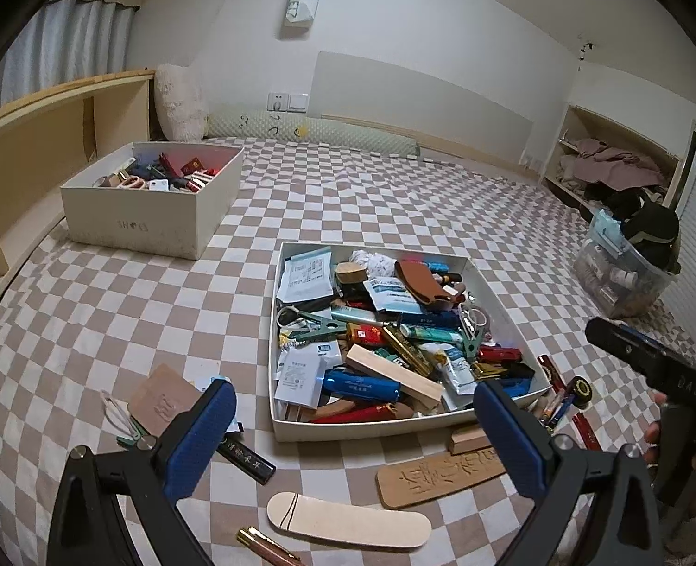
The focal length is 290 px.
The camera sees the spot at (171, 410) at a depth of 0.19 m.
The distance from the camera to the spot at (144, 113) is 0.63 m.
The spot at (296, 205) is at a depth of 0.60 m.
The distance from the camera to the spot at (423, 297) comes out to 0.33 m.
